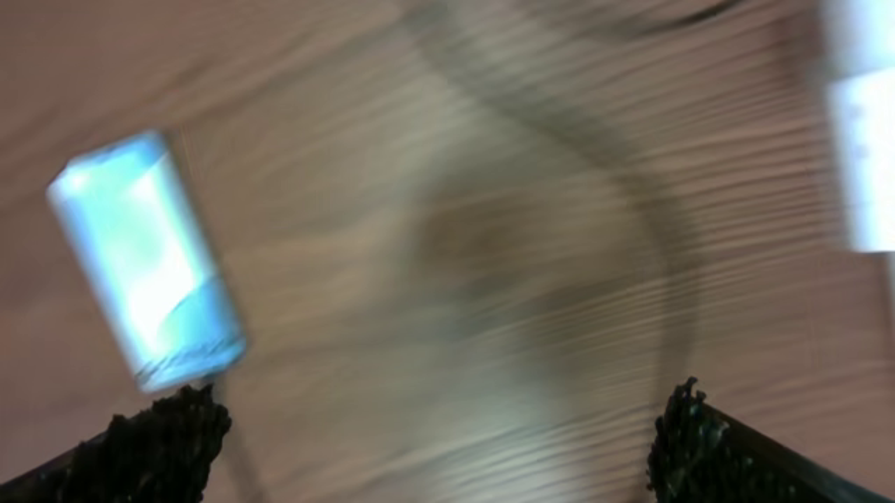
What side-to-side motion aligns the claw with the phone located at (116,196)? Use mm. left 215 mm
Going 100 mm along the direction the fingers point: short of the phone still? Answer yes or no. yes
